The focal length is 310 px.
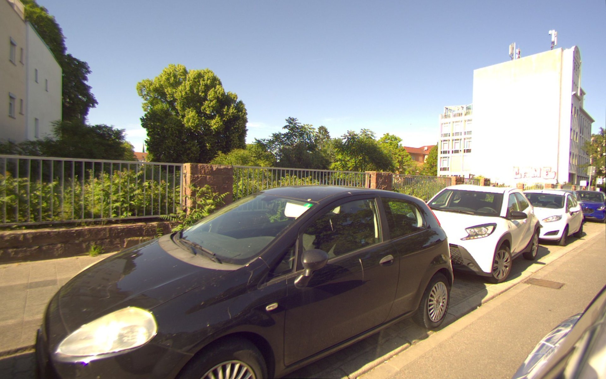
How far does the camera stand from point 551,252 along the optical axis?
24.2 ft

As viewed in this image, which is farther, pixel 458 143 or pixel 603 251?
pixel 458 143

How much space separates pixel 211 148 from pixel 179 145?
15.9ft

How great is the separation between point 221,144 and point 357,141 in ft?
107

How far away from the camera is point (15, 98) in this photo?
22452 millimetres

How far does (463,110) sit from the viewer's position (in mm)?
66126

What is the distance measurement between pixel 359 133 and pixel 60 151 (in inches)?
842

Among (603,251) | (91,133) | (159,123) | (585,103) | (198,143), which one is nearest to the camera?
(603,251)

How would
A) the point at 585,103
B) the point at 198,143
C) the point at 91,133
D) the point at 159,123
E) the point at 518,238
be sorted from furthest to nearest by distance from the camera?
1. the point at 585,103
2. the point at 198,143
3. the point at 159,123
4. the point at 91,133
5. the point at 518,238

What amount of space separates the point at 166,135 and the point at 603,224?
47531 mm

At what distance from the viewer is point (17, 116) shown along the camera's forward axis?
23.1 metres

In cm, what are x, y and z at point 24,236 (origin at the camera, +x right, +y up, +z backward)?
(-432, -76, -494)

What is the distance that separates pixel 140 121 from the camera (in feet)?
159

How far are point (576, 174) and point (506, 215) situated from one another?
63107 mm

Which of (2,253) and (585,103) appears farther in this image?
(585,103)

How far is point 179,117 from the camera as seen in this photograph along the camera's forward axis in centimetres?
4788

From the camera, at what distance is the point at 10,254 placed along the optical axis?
15.9 ft

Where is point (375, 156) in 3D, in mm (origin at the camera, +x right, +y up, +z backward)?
(5925, 2200, -24177)

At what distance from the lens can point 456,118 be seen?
66.7 m

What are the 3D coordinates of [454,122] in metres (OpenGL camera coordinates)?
(33.20, 13.07, -66.97)

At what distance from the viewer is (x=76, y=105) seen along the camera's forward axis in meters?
36.9

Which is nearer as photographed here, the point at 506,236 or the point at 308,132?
the point at 506,236

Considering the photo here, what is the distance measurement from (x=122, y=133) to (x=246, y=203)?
2537 centimetres
